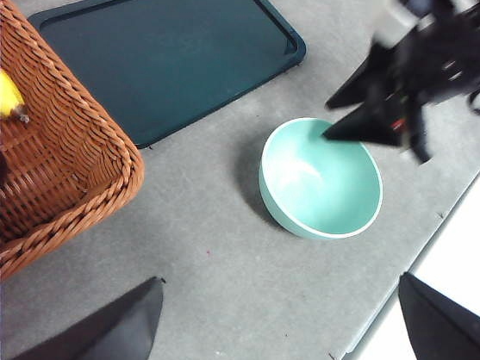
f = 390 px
If this image were displayed normally, would the yellow banana show up on the right or left half?
Answer: left
Which half, top or bottom, does the yellow banana occupy after the frame is given a three-quarter turn anticlockwise?
Answer: top
If the image were cropped to keep only x >= width / 2, would the part of the wicker basket at [75, 165] be cut out?
Answer: yes
